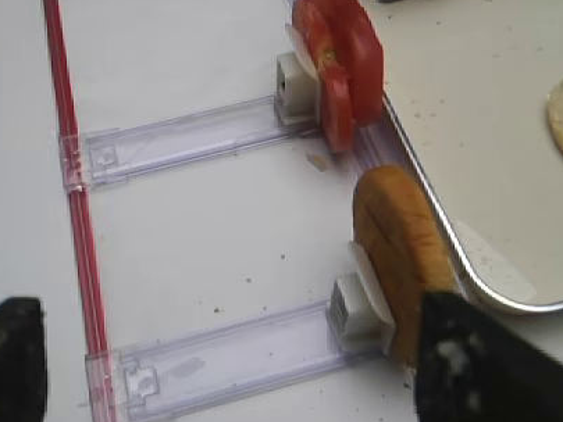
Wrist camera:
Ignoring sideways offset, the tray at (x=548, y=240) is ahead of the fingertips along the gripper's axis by 8 in.
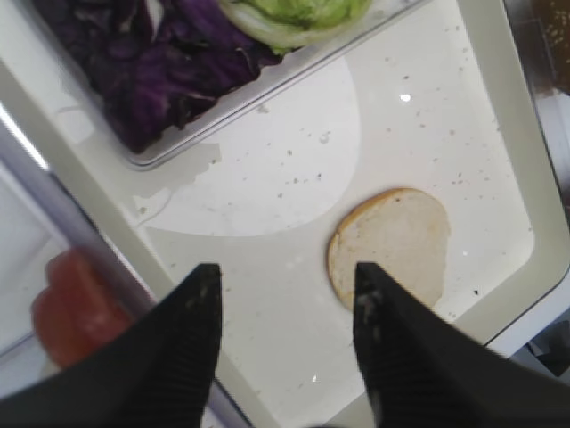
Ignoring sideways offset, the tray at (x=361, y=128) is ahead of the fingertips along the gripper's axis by 6 in.
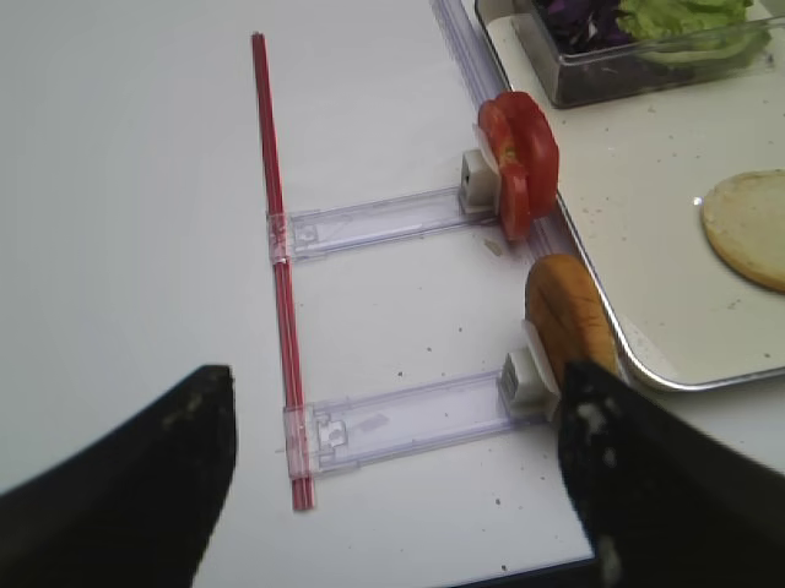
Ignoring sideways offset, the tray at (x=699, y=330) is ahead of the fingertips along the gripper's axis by 8 in.
